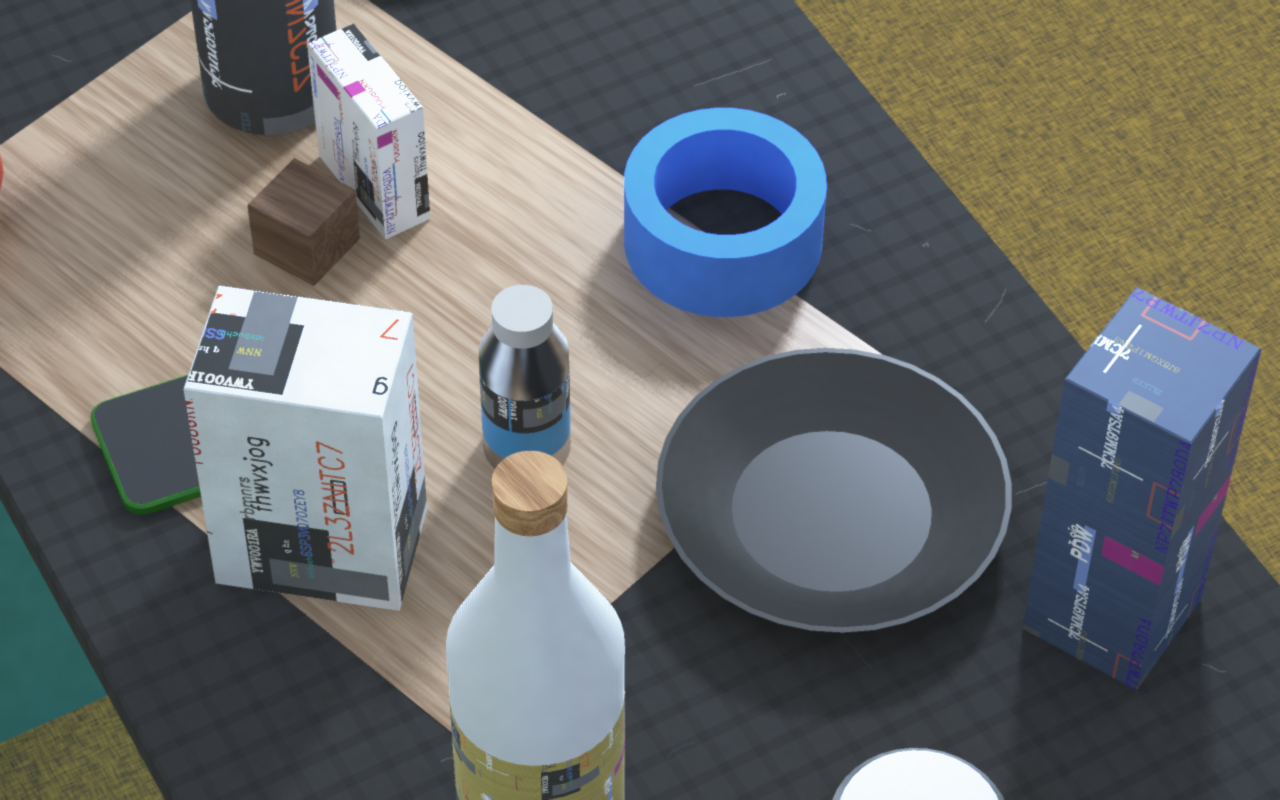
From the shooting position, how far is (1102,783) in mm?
1573

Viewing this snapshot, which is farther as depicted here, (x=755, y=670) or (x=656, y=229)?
(x=656, y=229)

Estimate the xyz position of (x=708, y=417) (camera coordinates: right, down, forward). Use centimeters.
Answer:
(3.5, 0.9, 168.5)

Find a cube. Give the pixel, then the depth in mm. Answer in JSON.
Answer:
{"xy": [304, 221], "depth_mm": 1738}

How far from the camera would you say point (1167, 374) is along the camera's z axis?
1.48m

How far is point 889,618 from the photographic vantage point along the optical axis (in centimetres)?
160.3

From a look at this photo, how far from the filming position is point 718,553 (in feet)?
5.38

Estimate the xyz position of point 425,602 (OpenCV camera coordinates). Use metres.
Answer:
(-0.107, 0.101, 1.636)

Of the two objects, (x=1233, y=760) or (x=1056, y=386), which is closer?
(x=1233, y=760)

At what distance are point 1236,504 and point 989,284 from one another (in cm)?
111.3

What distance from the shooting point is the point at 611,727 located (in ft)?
4.63

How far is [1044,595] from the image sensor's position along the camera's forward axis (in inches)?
62.88

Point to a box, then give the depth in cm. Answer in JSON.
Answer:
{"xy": [1137, 485], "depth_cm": 149.5}

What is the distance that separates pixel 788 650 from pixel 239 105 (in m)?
0.45

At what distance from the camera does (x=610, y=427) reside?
1.71 m

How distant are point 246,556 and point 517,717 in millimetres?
288

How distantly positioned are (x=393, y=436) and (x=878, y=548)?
265 mm

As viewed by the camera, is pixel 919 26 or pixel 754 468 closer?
pixel 754 468

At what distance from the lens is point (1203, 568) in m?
1.61
